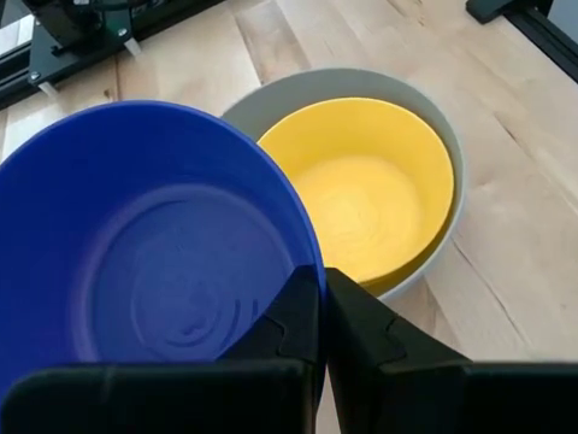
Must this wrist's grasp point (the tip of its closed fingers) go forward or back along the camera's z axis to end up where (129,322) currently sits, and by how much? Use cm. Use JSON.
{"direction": "forward", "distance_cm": 2.9}

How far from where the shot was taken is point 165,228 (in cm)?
14.1

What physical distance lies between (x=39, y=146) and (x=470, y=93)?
0.928 feet

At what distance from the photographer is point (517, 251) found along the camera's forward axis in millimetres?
226

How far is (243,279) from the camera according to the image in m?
0.133

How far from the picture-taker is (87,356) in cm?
13.6

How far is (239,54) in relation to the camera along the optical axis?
38.9cm

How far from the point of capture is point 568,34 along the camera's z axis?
319mm

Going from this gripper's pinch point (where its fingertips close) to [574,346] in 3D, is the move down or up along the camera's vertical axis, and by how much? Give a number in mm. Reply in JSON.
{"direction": "down", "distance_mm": 45}

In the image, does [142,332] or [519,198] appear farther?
[519,198]

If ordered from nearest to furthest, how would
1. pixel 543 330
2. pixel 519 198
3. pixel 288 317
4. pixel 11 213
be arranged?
pixel 288 317
pixel 11 213
pixel 543 330
pixel 519 198

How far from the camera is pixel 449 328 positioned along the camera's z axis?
214 millimetres

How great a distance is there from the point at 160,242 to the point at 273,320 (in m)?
0.081

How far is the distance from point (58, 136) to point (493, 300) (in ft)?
0.720

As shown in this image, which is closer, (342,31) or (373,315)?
(373,315)

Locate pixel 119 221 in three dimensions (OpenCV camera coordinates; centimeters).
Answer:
(-6.2, 0.2, 14.2)

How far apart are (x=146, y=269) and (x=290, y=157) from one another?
136 mm

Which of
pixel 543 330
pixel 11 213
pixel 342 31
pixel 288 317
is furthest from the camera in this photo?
pixel 342 31

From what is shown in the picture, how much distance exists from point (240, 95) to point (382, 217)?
0.194 metres

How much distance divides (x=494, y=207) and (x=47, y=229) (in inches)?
9.35

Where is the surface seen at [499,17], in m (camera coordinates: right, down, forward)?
(0.174, -0.165, 0.324)

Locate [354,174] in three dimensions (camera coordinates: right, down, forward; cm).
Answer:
(4.2, -2.7, 25.2)

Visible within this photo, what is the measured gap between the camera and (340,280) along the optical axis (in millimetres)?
95

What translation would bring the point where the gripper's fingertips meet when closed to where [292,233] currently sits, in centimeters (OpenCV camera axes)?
(-0.8, -1.5, 1.0)

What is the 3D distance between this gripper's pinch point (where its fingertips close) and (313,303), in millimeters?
28

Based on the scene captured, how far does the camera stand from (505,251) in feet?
0.746

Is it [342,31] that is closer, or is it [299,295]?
[299,295]
